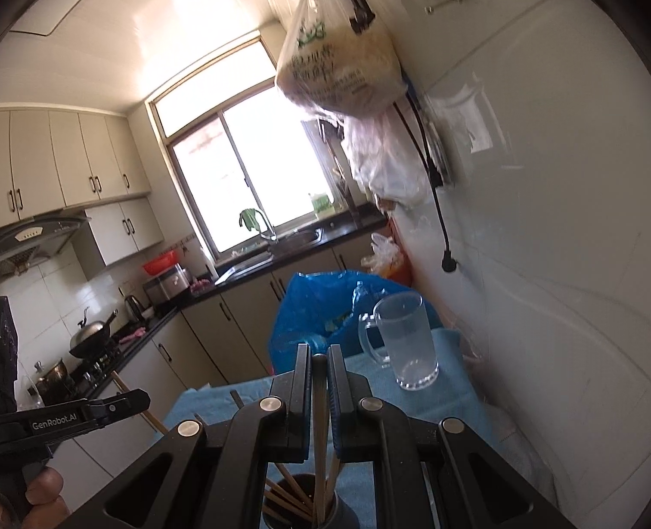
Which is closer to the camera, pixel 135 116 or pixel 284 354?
pixel 284 354

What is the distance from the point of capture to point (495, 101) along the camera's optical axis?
21.1 centimetres

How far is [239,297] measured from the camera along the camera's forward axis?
1536 millimetres

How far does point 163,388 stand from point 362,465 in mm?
1348

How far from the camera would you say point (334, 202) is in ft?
6.479

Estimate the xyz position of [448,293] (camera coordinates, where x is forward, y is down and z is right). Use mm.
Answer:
(724, 81, 366)

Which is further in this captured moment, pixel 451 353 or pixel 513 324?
pixel 451 353

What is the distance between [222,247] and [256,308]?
0.864 m

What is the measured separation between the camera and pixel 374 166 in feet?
1.866

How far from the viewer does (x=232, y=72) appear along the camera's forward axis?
66.69 inches

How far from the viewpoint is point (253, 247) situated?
2.063 meters

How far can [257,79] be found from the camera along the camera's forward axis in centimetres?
172.1

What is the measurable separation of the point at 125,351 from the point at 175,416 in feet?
2.824

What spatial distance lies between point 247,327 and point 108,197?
1.382m

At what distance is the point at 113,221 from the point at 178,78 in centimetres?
139.0

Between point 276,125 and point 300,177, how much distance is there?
475 millimetres

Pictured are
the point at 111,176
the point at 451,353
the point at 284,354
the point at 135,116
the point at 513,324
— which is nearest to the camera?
the point at 513,324

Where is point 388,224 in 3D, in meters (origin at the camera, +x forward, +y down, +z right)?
(1.367, -0.213, 0.334)

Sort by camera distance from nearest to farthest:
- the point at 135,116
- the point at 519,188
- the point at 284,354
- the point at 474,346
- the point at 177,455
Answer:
1. the point at 177,455
2. the point at 519,188
3. the point at 474,346
4. the point at 284,354
5. the point at 135,116

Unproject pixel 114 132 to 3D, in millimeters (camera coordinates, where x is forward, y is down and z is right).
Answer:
(1479, -1170, -1748)

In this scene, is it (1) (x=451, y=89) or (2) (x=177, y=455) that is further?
(1) (x=451, y=89)

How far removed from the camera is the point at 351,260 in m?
1.457

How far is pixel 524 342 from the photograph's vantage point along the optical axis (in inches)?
12.91
